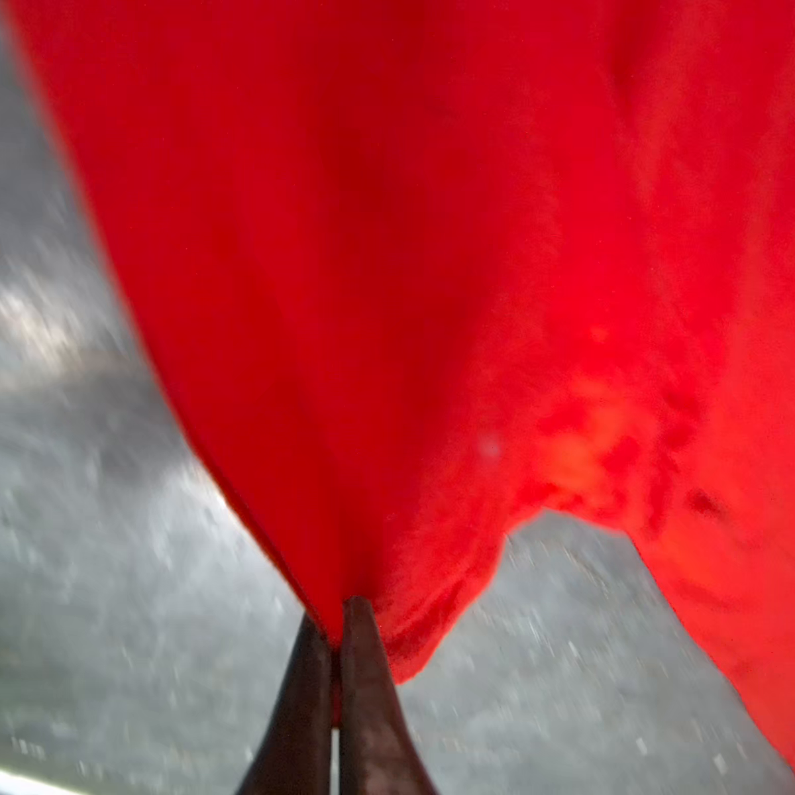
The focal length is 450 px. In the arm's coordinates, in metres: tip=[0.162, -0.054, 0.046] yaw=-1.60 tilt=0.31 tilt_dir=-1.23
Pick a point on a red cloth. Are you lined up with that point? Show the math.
Red cloth: pixel (522, 255)
Going straight down, the gripper lands at: (295, 519)
Error right in the picture ≈ 0.062 m
Error up in the picture ≈ 0.069 m
Picture right, in the arm's axes = (cos(yaw), sin(yaw)) = (cos(-1.60), sin(-1.60)) = (-0.029, -1.000)
Picture up, in the arm's axes = (-sin(yaw), cos(yaw)) = (1.000, -0.029)
Move = error right · picture right + error up · picture up = 0.062 · (-0.029, -1.000) + 0.069 · (1.000, -0.029) = (0.067, -0.064) m
Goal = tip + move = (0.162, -0.054) + (0.067, -0.064) = (0.229, -0.118) m
Distance to move = √(0.067² + (-0.064)²) = 0.093 m
Lined up (within 0.02 m)? 0.093 ≥ 0.02, so no
